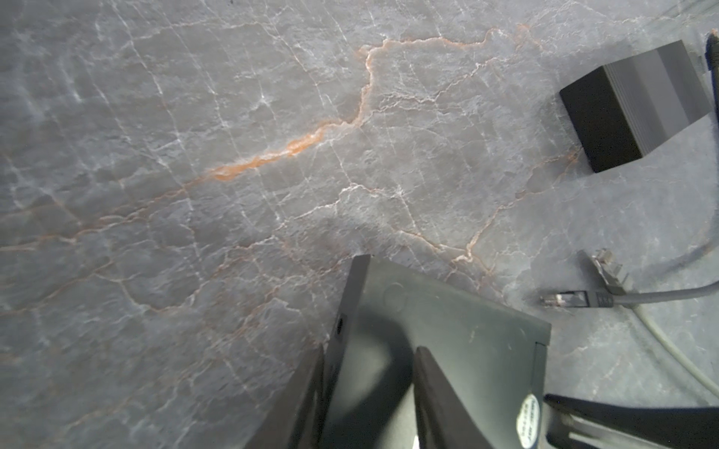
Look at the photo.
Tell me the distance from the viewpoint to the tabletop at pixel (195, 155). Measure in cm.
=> 10.8 cm.
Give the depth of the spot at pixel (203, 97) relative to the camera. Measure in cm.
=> 11.2 cm.
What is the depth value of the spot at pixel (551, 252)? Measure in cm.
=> 16.7 cm.
